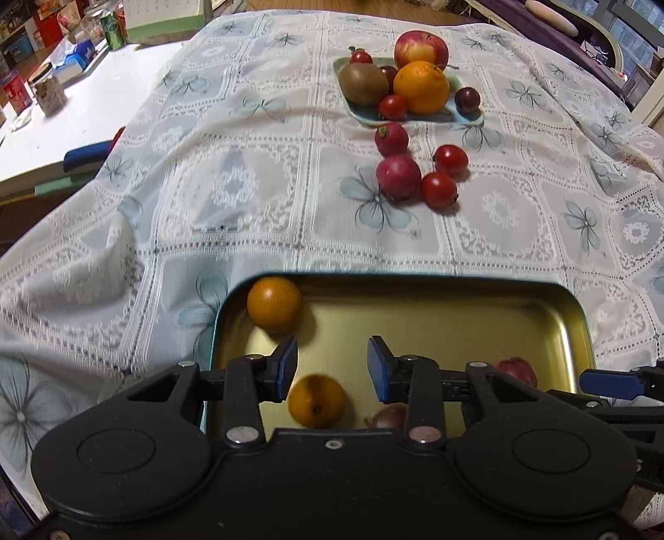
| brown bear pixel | not in view |
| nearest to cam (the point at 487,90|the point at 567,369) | point at 567,369 |
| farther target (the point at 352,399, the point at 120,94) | point at 120,94 |
